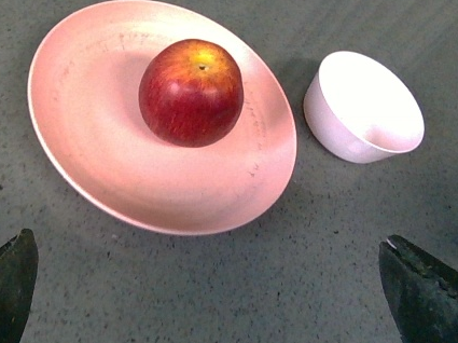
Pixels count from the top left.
- Say whether the arm needs to shift left or right to align with the bowl near x=362, y=111. Tell me briefly.
- From what I can see, right.
- to reach the plate near x=156, y=184 do the jaws go right?
- No
- how far is the apple near x=192, y=86 in front of gripper along the direction its pointing
Give it in centimeters. Tell me briefly.
- 20.5 cm more.
- How far forward of the tool tip is the plate near x=156, y=184, along the tool axis, in centimeters? Tell me briefly.
- 19.3 cm or so.
